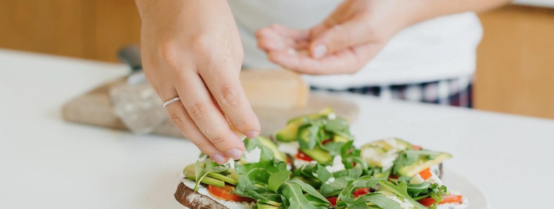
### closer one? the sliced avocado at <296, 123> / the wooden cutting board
The sliced avocado.

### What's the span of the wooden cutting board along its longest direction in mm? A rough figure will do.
About 406 millimeters.

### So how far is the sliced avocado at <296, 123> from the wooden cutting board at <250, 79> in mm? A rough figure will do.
About 312 millimeters.

